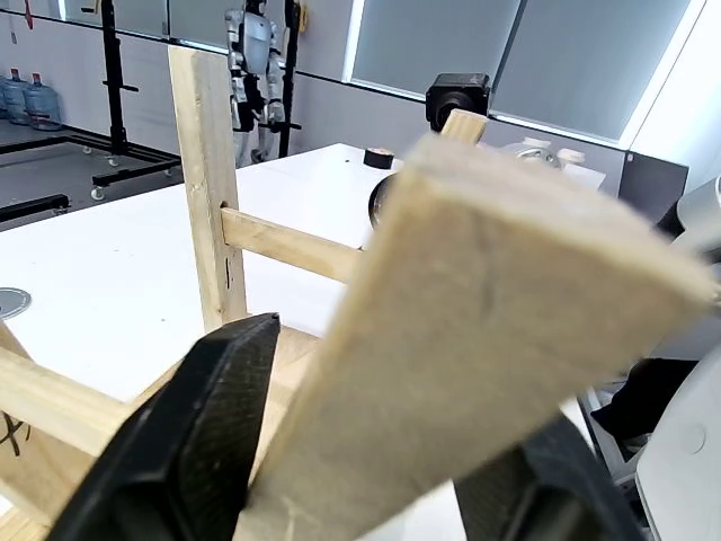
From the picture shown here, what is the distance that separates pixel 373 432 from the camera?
2.38 inches

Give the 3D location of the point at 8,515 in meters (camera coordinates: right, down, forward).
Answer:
(-0.196, 0.123, 0.182)

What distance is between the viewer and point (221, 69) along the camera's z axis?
0.209m

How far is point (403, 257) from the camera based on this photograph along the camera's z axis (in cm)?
5.6

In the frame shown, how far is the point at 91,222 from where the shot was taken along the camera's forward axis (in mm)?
471

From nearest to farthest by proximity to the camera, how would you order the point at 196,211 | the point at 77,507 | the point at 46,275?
1. the point at 77,507
2. the point at 196,211
3. the point at 46,275

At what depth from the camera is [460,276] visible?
0.178 feet

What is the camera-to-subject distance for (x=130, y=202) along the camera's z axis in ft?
1.803

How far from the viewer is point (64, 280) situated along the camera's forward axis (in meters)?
0.361

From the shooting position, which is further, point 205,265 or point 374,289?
point 205,265

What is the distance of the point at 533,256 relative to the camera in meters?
0.052

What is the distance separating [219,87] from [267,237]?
94 millimetres

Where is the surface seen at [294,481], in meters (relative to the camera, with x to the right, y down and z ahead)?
(-0.013, 0.037, 0.068)

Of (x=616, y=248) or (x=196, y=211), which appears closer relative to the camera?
(x=616, y=248)

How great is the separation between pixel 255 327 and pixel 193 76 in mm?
198

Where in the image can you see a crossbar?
[287, 241]

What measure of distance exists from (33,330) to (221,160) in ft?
0.783

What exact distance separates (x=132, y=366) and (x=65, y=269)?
18.1cm
